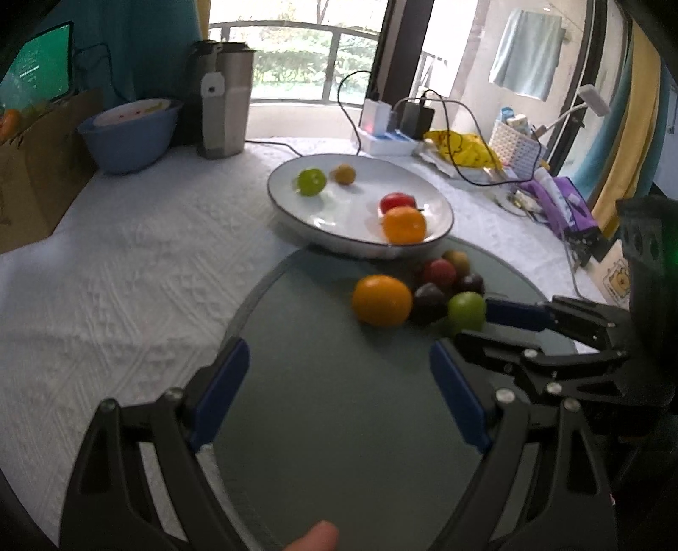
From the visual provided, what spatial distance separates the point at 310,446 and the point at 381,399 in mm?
48

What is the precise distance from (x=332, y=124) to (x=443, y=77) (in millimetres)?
1069

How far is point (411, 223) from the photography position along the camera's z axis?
7.68 inches

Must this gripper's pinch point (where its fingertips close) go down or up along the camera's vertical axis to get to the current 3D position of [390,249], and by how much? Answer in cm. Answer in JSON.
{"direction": "up", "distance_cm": 5.1}

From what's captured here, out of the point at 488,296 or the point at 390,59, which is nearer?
the point at 488,296

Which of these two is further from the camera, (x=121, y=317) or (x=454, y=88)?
(x=454, y=88)

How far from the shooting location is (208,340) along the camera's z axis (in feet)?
0.457

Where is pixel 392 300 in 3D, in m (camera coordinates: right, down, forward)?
(0.033, 0.016, 0.148)

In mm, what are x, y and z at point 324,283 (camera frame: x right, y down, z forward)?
(-8, 7, 185)

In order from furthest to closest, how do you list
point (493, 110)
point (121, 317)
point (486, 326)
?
point (493, 110) → point (486, 326) → point (121, 317)

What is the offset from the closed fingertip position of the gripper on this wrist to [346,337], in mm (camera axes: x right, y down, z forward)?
(7, 5, 26)

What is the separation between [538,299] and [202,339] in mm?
302

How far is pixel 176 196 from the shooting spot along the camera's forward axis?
231 millimetres

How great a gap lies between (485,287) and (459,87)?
7.287ft

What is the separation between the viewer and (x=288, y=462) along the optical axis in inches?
3.99

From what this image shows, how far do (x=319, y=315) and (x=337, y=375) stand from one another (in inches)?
1.63

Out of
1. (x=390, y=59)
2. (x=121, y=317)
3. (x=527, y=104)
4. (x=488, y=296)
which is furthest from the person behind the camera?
(x=527, y=104)

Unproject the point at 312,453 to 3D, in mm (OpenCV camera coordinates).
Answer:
(-12, 90, 106)

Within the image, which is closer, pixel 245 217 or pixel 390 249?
pixel 390 249

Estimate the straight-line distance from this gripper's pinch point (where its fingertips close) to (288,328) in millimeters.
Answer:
38

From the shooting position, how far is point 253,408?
117 mm

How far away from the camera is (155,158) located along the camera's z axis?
26.5 cm

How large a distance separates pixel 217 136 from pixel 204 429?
1.048ft

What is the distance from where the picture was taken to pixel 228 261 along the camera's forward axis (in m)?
0.185

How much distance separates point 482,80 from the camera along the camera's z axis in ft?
4.462

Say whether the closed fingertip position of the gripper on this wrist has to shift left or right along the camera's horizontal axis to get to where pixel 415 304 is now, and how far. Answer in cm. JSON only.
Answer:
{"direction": "right", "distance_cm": 5.2}

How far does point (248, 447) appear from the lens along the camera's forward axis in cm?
10.2
